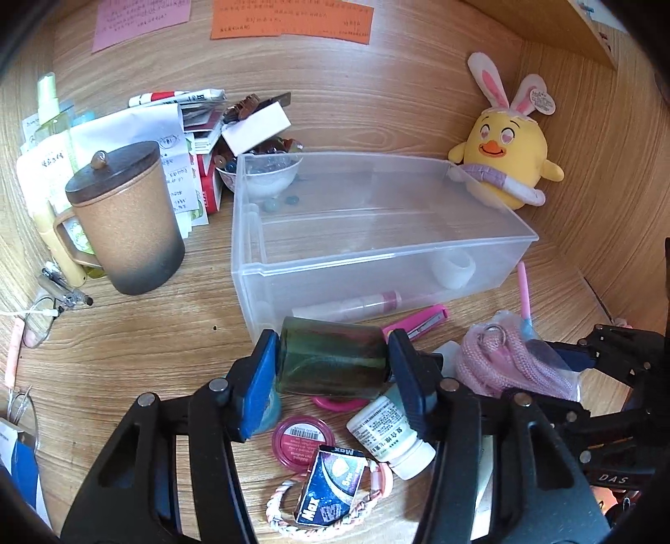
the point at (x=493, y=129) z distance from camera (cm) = 29.8
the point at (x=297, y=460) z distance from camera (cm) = 11.1
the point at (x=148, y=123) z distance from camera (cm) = 14.5
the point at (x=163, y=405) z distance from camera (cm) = 6.6
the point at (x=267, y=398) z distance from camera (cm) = 8.9
